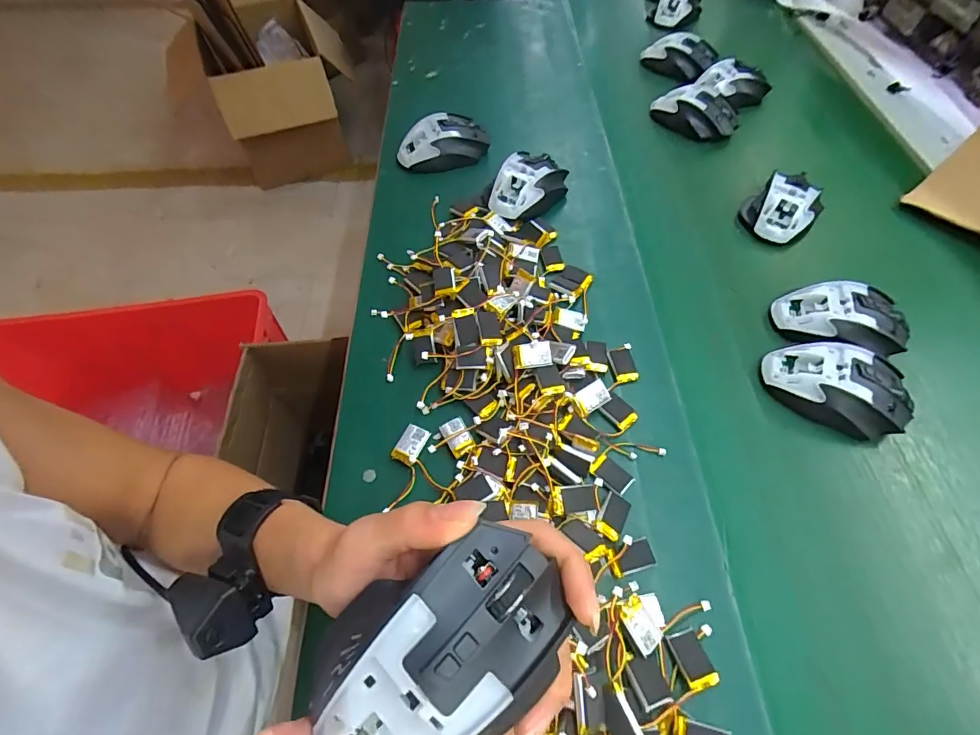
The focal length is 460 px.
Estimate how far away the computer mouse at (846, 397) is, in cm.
40.4
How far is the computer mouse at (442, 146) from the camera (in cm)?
58.0
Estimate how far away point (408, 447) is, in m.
0.377
